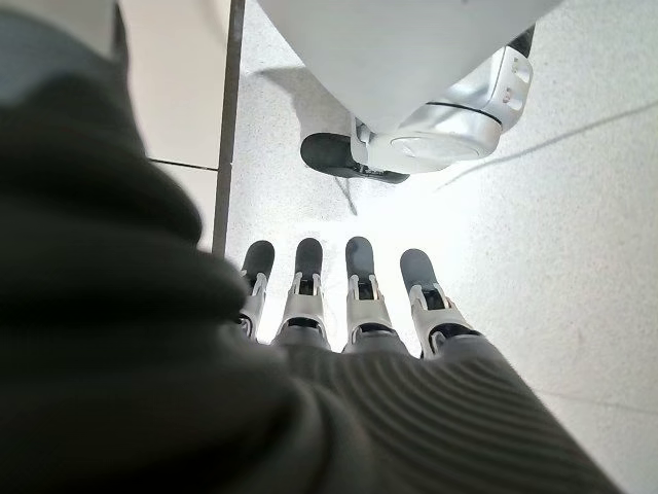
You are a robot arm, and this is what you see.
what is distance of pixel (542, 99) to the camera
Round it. 18 in
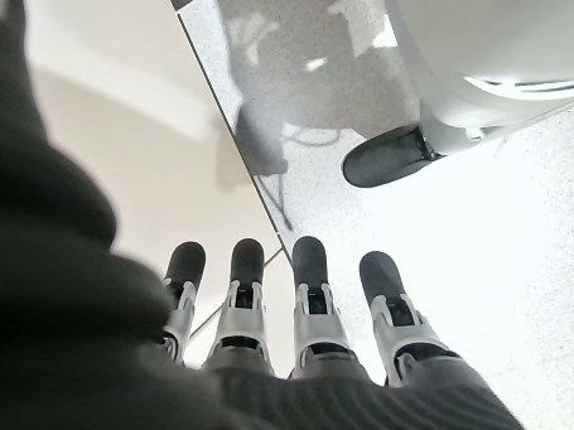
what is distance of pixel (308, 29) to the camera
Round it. 22 in
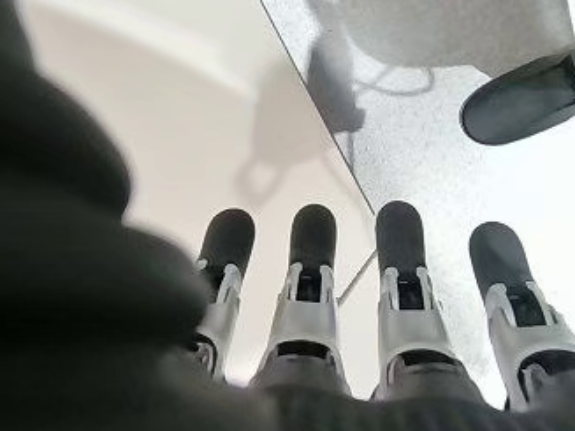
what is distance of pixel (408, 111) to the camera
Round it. 22 in
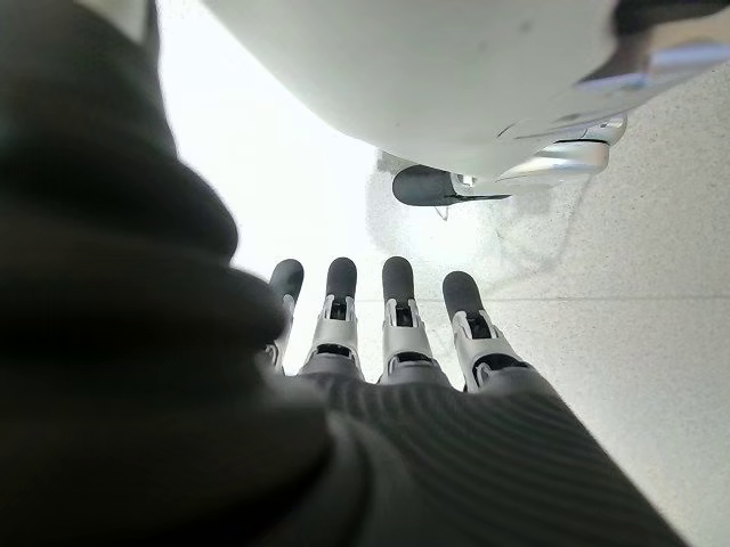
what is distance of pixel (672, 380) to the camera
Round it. 19 in
